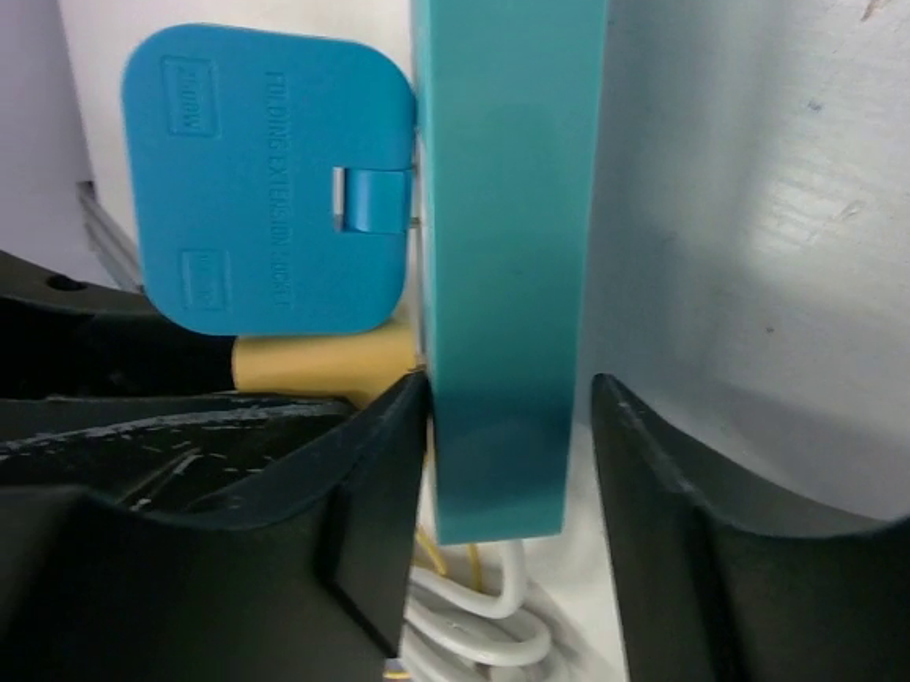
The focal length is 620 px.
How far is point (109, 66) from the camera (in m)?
0.47
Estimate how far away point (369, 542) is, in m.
0.09
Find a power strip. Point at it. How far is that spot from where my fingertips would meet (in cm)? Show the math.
Where the fingertips would meet: pixel (510, 388), depth ≈ 14.9 cm
Power strip: pixel (507, 241), depth ≈ 11.6 cm
Forward = object depth - fingertip depth = 11.6 - 14.9 = -3.3 cm
Right of the fingertips ≈ 0.0 cm
Down from the fingertips ≈ -3.1 cm
Straight-line distance = √(forward² + right² + down²) = √((-3.3)² + 0.0² + (-3.1)²) = 4.5 cm
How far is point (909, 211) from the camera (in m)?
0.11
